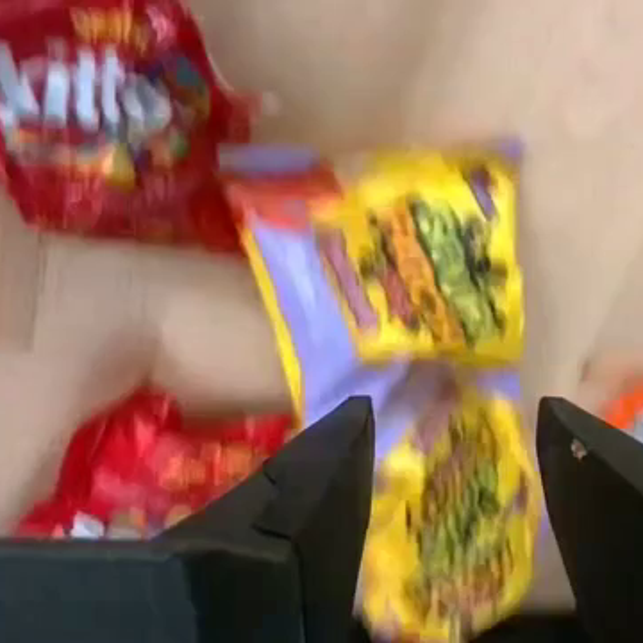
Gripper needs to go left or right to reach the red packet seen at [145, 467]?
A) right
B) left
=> B) left
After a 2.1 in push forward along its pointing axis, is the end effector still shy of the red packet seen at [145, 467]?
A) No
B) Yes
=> A) No
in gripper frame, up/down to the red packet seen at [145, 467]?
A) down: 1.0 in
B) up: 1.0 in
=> A) down: 1.0 in
